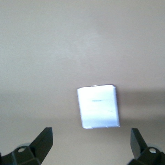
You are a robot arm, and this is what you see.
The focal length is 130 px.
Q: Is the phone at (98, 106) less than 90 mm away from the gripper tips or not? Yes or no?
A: no
